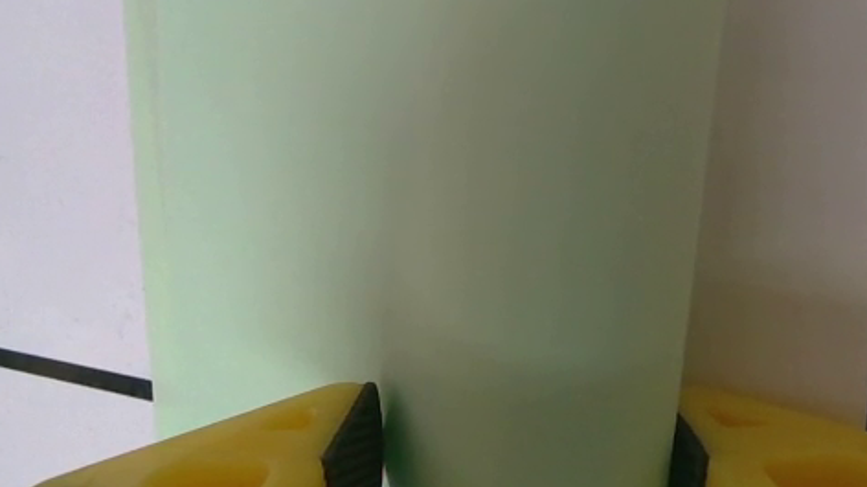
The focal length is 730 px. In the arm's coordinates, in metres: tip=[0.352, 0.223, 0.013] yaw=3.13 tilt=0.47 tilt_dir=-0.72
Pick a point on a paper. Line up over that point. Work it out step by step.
Paper: at (461, 68)
Where the gripper would land: (513, 417)
Error right in the image: about -0.005 m
Error up in the image: about 0.044 m
Image right, in the arm's axes = (cos(yaw), sin(yaw)) = (cos(3.13), sin(3.13)) = (-1.000, 0.012)
Image up, in the arm's axes = (-sin(yaw), cos(yaw)) = (-0.012, -1.000)
Move = error right * image right + error up * image up = -0.005 * (-1.000, 0.012) + 0.044 * (-0.012, -1.000) = (0.004, -0.044) m
New position = tip + move = (0.352, 0.223) + (0.004, -0.044) = (0.356, 0.179) m
Distance to move = sqrt(0.004^2 + (-0.044)^2) = 0.044 m
Lined up to begin with (within 0.02 m)? 0.044 >= 0.02, so no
